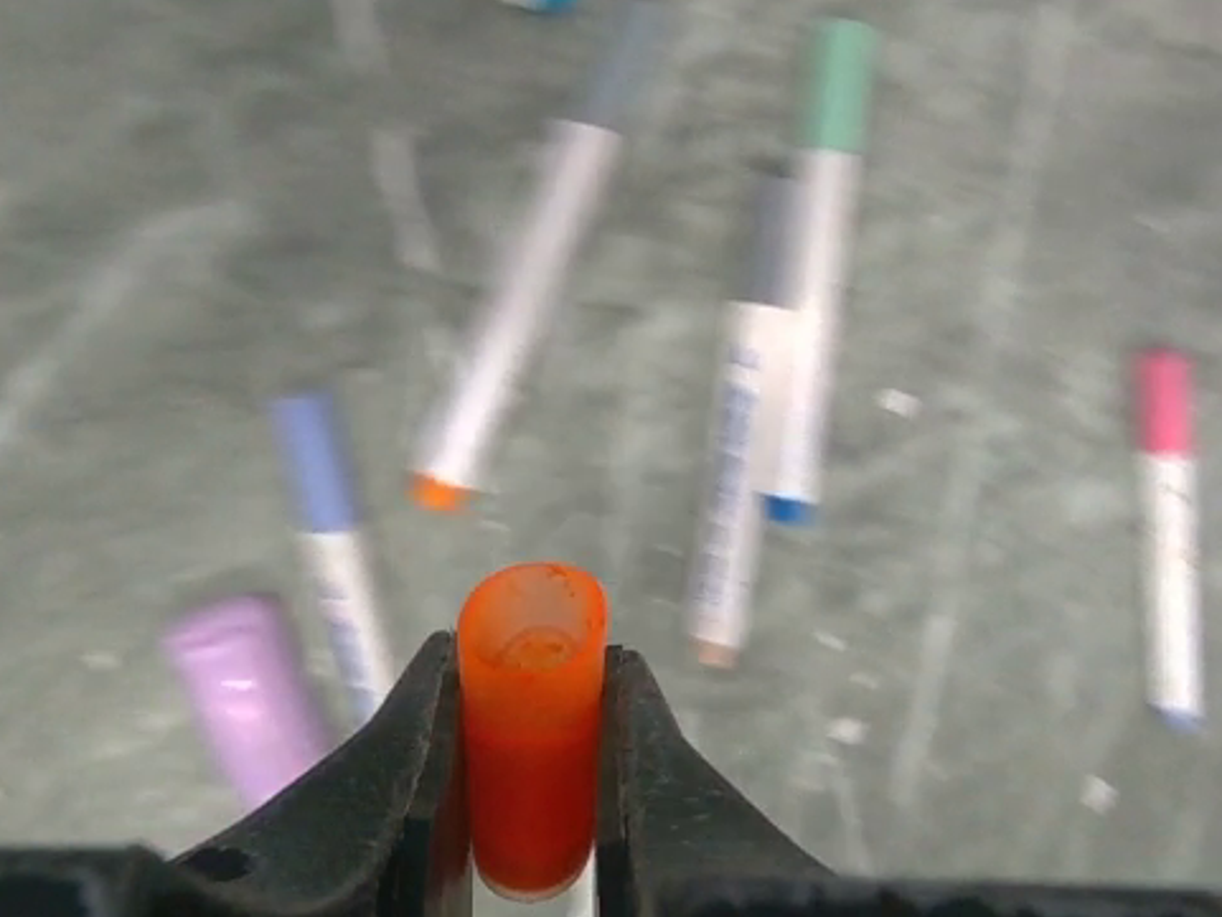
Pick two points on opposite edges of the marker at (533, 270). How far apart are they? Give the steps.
Real size ~ 12.6 cm
Opposite edges: (434, 510), (644, 3)
Size in the image = sqrt((644 - 434)**2 + (510 - 3)**2) = 549 px
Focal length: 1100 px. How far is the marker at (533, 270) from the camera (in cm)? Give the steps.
Distance from the camera = focal length * real size / size in the image = 1100 * 12.6 / 549 = 25.2 cm
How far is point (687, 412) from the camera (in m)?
0.277
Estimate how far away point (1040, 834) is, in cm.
35.4
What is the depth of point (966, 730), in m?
0.333
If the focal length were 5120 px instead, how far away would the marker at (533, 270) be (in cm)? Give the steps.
Distance from the camera = focal length * real size / size in the image = 5120 * 12.6 / 549 = 117.5 cm
